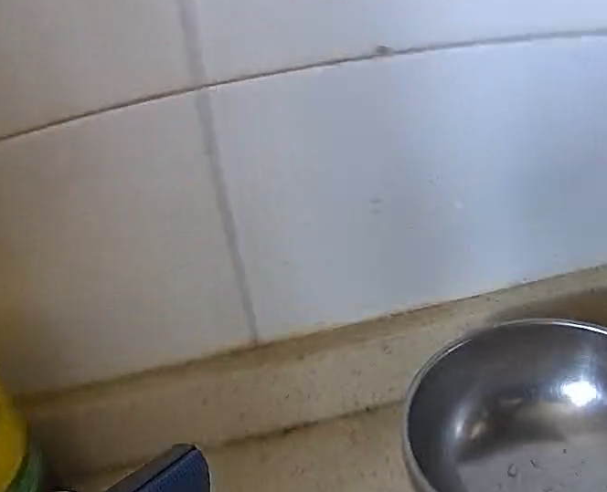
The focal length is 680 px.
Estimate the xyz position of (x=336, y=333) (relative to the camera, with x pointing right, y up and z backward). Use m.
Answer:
(0.015, -0.039, -0.308)

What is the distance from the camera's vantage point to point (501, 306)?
1.007 feet

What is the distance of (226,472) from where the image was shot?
301mm

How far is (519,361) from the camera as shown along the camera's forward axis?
0.864 ft

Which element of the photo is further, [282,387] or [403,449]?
[282,387]

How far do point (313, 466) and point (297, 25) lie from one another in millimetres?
187

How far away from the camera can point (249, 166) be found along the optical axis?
26.7cm

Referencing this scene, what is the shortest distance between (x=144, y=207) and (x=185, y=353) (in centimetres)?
7.3

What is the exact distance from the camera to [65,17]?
0.23 meters

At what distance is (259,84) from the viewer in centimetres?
25.1

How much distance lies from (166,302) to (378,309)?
0.10 meters

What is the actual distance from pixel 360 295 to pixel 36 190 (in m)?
0.15

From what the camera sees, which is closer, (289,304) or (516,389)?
(516,389)

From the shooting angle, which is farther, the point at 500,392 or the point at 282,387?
the point at 282,387

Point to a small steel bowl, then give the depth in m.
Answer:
(555, 429), 0.256 m

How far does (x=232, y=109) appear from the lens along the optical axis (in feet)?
0.83

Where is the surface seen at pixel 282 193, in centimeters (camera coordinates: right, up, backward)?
(-0.9, 2.1, -27.4)

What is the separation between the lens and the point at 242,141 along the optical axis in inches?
10.29
